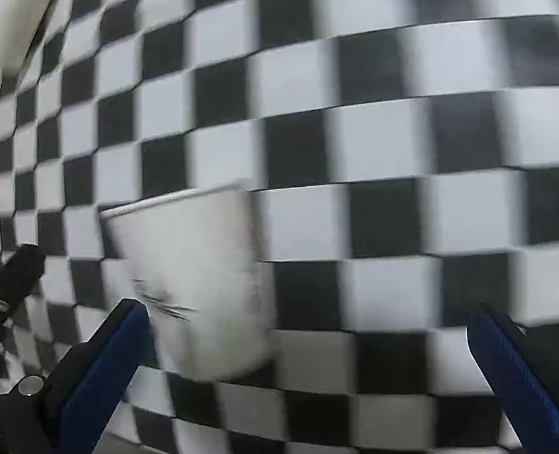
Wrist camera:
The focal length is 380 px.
**Along the viewing direction, how far away is pixel (70,288) in cm? Use a full sentence.**
Pixel (70,288) lies at roughly 26.9 cm from the camera.

**Answer this for the image: pixel (392,423) closer to the camera than pixel (532,306)? Write 1 for yes and 0 for no.**
0

**Work out how far pixel (271,72) is from the camera's viewpoint. Use cm. Use a full sentence.**
Pixel (271,72) is at a depth of 18.8 cm.

**How much farther into the scene does pixel (37,301) lie than pixel (216,154) in cm? Use a full sentence.**
In this image, pixel (37,301) is behind pixel (216,154) by roughly 8.7 cm.

**What is the distance between pixel (216,154) and pixel (532,306), measured point to point in cm? Use a full sentence.**
From pixel (216,154) to pixel (532,306) it is 18.2 cm.

